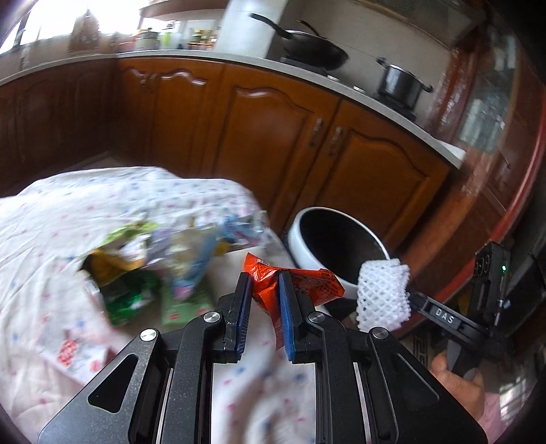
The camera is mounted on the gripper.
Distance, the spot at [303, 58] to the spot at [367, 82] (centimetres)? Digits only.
46
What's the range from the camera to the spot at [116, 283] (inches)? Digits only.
7
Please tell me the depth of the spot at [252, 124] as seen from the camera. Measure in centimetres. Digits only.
73
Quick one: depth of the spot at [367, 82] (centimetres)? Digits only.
88
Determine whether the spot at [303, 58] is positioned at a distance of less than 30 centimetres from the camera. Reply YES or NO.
NO
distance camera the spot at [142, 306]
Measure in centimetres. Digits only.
16
